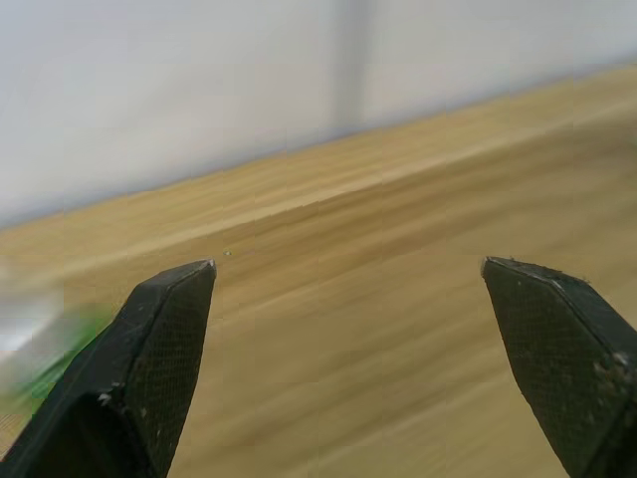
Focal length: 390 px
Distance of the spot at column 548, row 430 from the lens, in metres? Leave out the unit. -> 0.078
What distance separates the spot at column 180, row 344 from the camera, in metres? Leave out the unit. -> 0.076
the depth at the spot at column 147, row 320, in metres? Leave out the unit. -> 0.067
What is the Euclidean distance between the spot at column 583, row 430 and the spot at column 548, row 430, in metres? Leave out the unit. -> 0.015
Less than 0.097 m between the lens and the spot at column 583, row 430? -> yep
